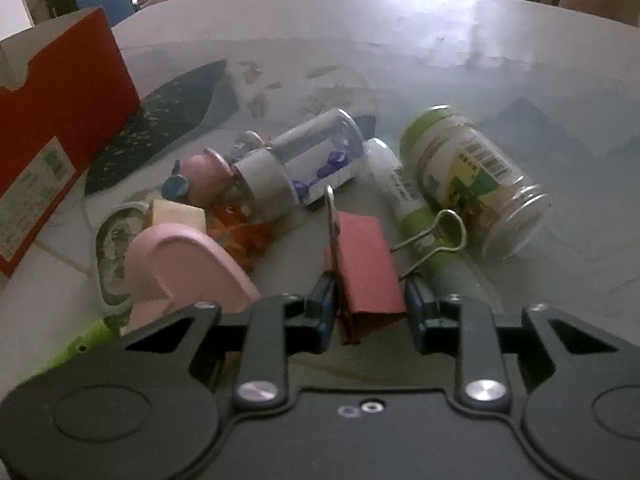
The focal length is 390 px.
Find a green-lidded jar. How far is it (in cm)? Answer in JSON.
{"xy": [473, 174], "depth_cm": 17.4}
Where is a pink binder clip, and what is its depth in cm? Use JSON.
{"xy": [366, 257], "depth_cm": 14.5}
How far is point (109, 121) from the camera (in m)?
0.28
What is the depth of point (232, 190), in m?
0.21
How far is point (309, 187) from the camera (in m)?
0.21
